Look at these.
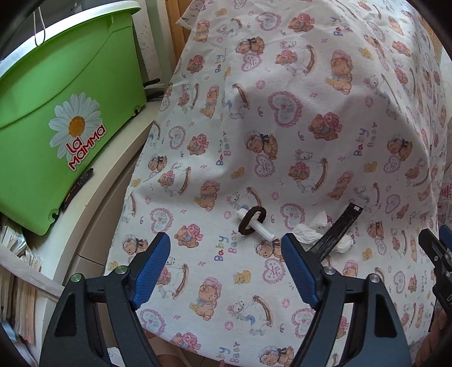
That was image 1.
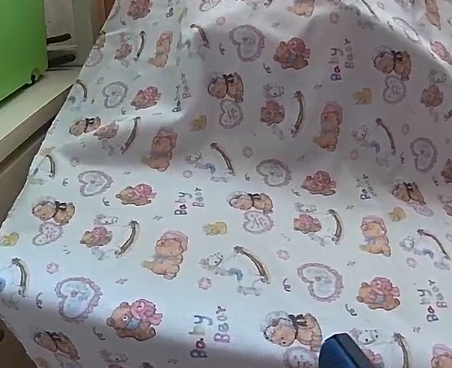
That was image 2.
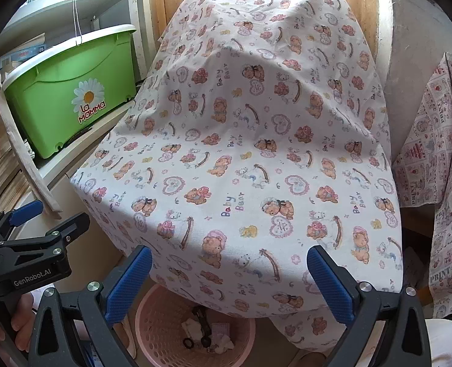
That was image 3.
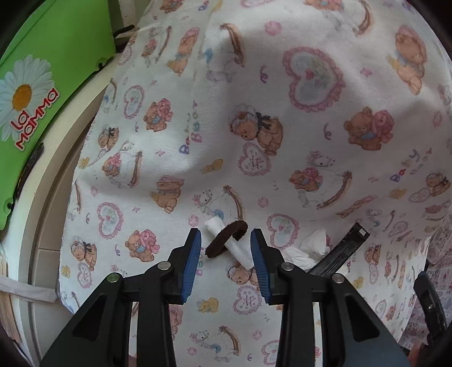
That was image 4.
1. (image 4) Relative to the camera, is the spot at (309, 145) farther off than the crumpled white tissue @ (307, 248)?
nope
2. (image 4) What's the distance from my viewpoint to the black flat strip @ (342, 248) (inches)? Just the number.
5.0
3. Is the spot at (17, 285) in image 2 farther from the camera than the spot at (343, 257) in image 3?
yep
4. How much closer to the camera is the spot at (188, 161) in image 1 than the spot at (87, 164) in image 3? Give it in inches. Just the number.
4.0
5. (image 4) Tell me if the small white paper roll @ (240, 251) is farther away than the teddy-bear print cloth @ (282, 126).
yep
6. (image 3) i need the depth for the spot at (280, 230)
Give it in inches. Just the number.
7.3
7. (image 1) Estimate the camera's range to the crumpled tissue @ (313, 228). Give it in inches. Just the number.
7.2
